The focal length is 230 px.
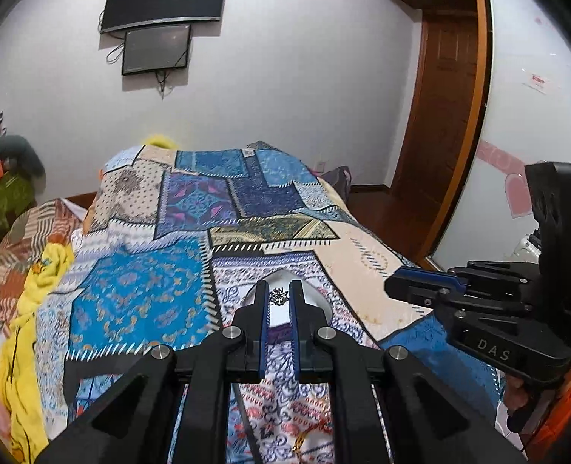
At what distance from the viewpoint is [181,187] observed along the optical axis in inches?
23.17

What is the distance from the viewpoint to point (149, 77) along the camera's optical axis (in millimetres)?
949

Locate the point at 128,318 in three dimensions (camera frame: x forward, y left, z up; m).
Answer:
(0.216, 0.186, -0.104)

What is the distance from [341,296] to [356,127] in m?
1.765

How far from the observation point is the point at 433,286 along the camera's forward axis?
127 millimetres

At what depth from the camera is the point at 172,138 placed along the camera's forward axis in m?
1.236

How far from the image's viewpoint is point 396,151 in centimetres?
197.4

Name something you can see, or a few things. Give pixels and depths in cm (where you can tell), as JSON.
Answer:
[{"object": "yellow cloth", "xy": [42, 273]}, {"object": "wooden door", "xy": [446, 111], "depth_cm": 134.5}, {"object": "gold ring", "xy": [301, 439]}]

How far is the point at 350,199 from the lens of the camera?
197.9cm

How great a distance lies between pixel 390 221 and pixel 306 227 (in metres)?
1.573

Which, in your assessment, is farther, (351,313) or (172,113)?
(172,113)

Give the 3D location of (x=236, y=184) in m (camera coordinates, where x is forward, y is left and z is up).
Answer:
(0.700, 0.153, 0.149)

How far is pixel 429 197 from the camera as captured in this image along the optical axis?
1.697 meters

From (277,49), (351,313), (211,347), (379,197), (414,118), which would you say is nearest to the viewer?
(211,347)

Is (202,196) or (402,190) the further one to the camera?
(402,190)

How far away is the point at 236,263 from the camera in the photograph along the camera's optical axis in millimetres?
328

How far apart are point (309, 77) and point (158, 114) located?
40.02 inches

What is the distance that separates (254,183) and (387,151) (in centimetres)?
177.8
